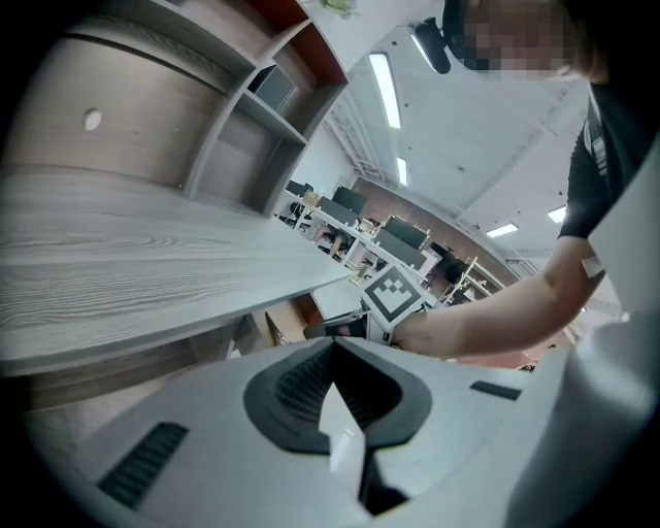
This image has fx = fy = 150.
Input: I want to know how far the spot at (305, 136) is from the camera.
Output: 38.3 cm
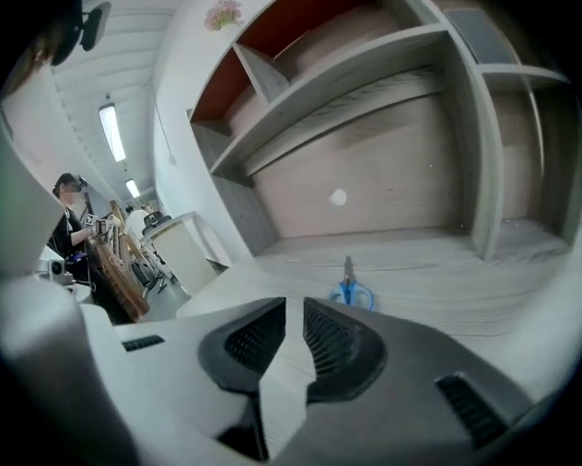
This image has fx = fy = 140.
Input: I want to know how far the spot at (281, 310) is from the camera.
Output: 9.5 cm
